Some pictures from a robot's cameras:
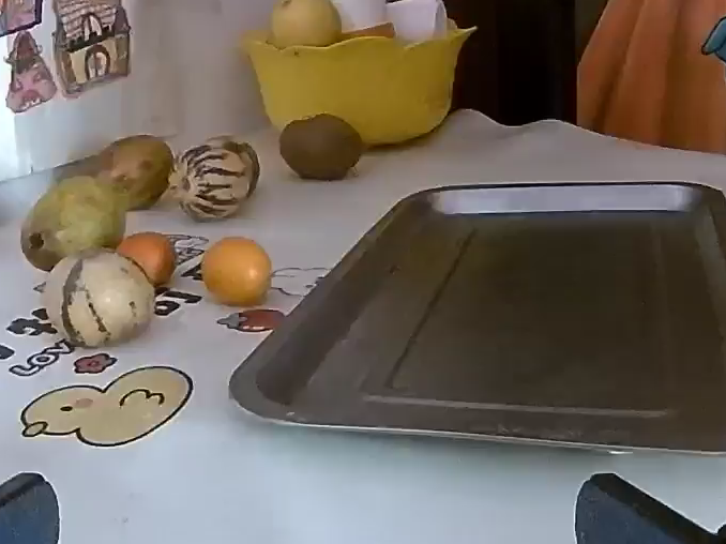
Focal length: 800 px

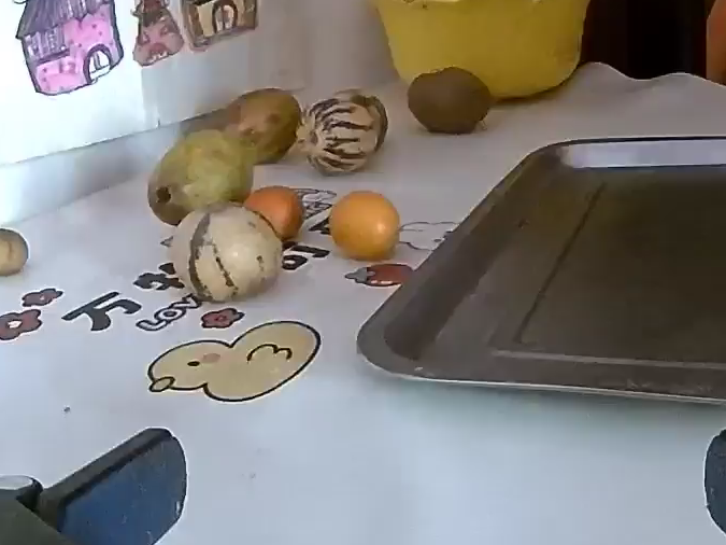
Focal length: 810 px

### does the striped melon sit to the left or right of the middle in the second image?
Left.

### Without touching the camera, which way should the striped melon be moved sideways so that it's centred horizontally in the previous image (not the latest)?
Right.

